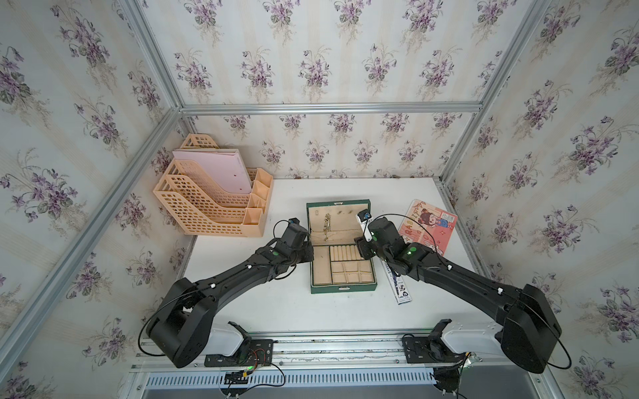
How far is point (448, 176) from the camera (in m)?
1.241
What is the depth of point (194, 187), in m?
0.904
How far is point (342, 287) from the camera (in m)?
0.825
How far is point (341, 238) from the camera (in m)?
0.934
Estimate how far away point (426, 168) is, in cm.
124.5
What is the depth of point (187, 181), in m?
0.878
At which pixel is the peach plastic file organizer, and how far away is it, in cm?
(198, 210), 87.6 cm
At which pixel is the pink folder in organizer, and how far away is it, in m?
(229, 174), 0.970 m
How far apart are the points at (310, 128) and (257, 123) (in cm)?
23.1
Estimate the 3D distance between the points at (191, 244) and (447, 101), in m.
1.218
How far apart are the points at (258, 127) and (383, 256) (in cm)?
76.6
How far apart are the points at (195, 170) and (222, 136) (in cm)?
23.1
